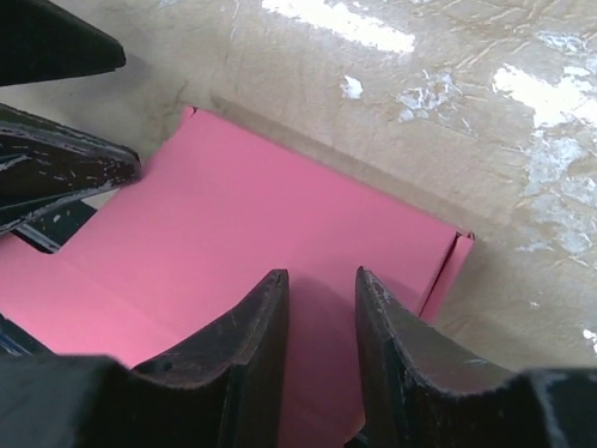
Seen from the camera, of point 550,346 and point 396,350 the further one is point 550,346.
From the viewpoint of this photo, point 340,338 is 14.5 cm away.
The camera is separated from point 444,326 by 19.3 cm.
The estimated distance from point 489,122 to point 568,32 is 4.1 cm.
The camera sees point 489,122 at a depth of 17.8 cm.
